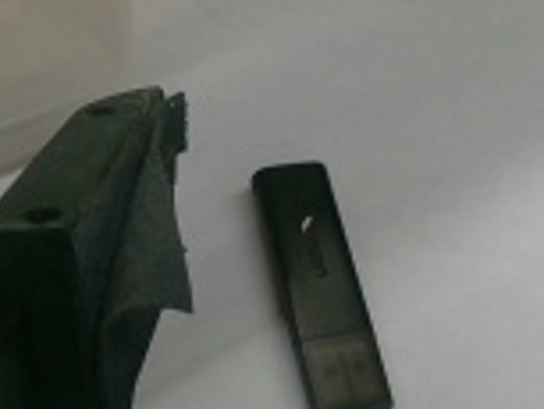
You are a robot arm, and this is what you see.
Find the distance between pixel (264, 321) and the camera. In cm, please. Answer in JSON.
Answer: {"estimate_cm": 16.7}
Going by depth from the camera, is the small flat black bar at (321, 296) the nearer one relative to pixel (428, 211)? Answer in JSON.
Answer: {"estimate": true}
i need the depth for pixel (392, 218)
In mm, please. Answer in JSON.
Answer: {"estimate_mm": 186}
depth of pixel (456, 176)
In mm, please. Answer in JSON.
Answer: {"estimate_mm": 196}
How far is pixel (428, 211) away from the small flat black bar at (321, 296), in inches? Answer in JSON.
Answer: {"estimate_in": 1.7}
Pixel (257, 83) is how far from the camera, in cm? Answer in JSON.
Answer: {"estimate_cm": 21.1}
